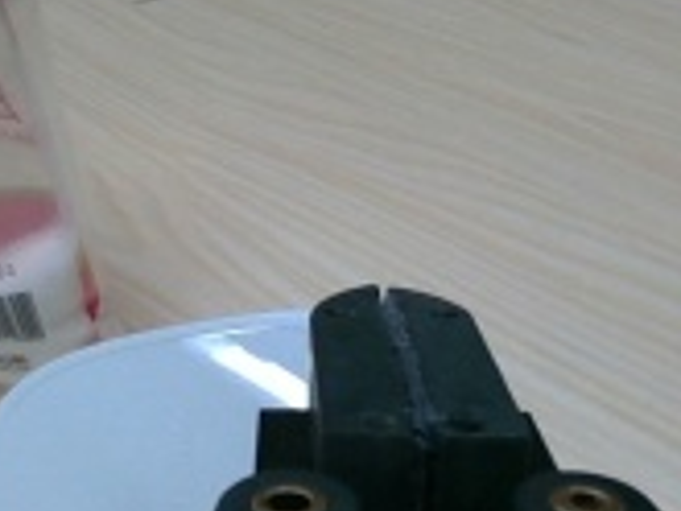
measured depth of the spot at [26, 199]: 0.268 metres
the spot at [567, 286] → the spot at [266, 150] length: 0.154 metres
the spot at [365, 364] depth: 0.094 metres
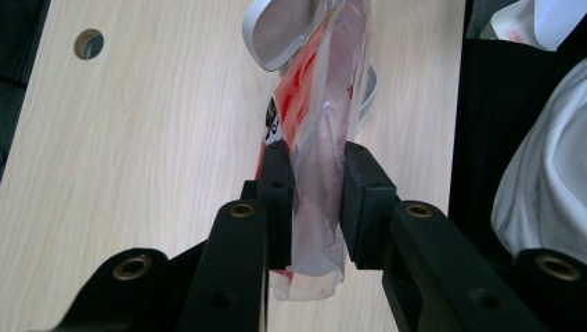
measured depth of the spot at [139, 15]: 0.436 metres
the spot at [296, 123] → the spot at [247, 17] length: 0.147 metres
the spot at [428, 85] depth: 0.367 metres
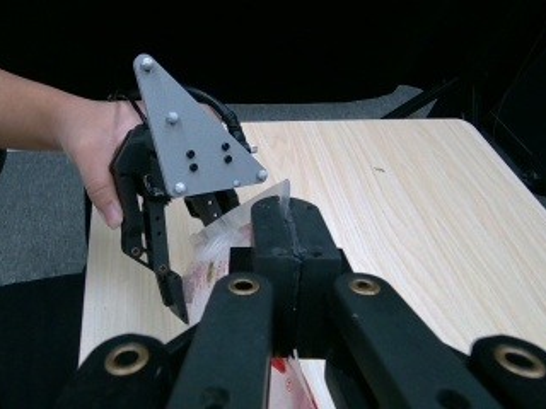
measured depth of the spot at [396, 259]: 0.436 metres
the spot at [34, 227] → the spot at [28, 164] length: 0.267 metres
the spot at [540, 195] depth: 1.525 metres
